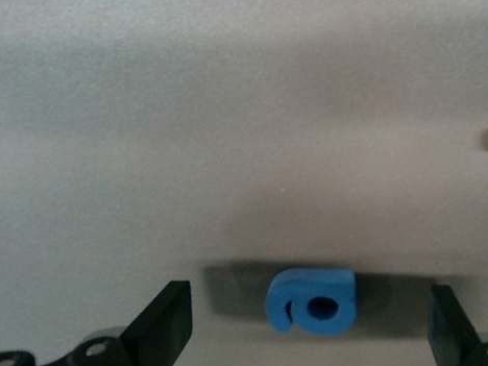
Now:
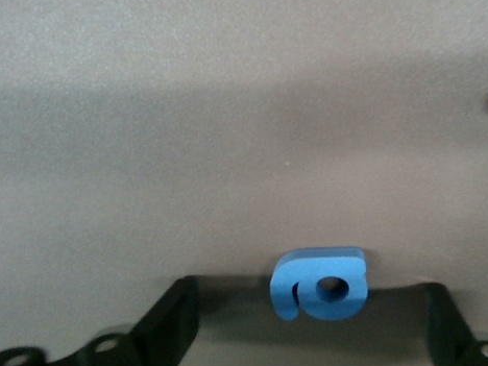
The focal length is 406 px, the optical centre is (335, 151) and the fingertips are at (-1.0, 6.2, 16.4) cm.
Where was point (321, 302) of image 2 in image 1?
[313, 320]
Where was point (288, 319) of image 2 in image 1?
[283, 330]
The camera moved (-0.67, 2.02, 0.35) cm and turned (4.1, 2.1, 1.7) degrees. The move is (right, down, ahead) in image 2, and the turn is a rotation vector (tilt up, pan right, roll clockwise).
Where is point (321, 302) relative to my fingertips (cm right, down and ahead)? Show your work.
Match in image 1: (313, 320)
Lens distortion: small
With the camera's turn undone = (313, 320) rotated by (-4.1, -2.1, -1.7) degrees = (303, 357)
Disparity in y = 357 − 302 = 55 px
Pixels from centre = 357 − 151 = 206 px
Depth = (focal length × move down − pixels from centre × move ahead) / disparity = (406 × 2.02 − 206 × 0.35) / 55 = (820.12 − 72.1) / 55 = 748.02 / 55 = 13.6 cm
Right of the camera = (x − centre x) × depth / focal length = (321 − 335) × 13.6 / 406 = -0.5 cm
Down from the camera = (y − centre y) × depth / focal length = (302 − 151) × 13.6 / 406 = 5.1 cm
Offset = (right, down, depth) − fingertips = (-0.5, 5.1, 13.6) − (-1.0, 6.2, 16.4) = (0.5, -1.1, -2.8) cm
Between the fingers? maybe
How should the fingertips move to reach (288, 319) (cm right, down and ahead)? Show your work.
Match in image 1: (283, 330)
Lens distortion: small
With the camera's turn undone = (283, 330) rotated by (-4.1, -2.1, -1.7) degrees = (272, 369)
Disparity in y = 369 − 319 = 50 px
Pixels from centre = 369 − 151 = 218 px
Depth = (focal length × move down − pixels from centre × move ahead) / disparity = (406 × 2.02 − 218 × 0.35) / 50 = (820.12 − 76.3) / 50 = 743.82 / 50 = 14.9 cm
Right of the camera = (x − centre x) × depth / focal length = (288 − 335) × 14.9 / 406 = -1.7 cm
Down from the camera = (y − centre y) × depth / focal length = (319 − 151) × 14.9 / 406 = 6.2 cm
Offset = (right, down, depth) − fingertips = (-1.7, 6.2, 14.9) − (-1.0, 6.2, 16.4) = (-0.7, 0.0, -1.5) cm
Between the fingers? yes
